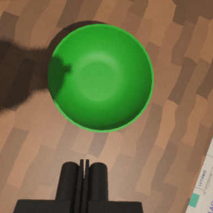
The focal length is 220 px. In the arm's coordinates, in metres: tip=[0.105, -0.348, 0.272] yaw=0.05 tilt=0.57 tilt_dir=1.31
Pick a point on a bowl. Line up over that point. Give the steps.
Bowl: pixel (100, 78)
Going straight down, the gripper lands at: (65, 128)
Error right in the picture ≈ 0.049 m
Error up in the picture ≈ 0.074 m
Picture right, in the arm's axes = (cos(yaw), sin(yaw)) = (cos(0.05), sin(0.05)) = (0.999, 0.050)
Picture up, in the arm's axes = (-sin(yaw), cos(yaw)) = (-0.050, 0.999)
Move = error right * picture right + error up * picture up = 0.049 * (0.999, 0.050) + 0.074 * (-0.050, 0.999) = (0.045, 0.076) m
Goal = tip + move = (0.105, -0.348) + (0.045, 0.076) = (0.150, -0.272) m
Length of the move = sqrt(0.045^2 + 0.076^2) = 0.088 m
Already lined up (within 0.02 m)? 0.088 >= 0.02, so no
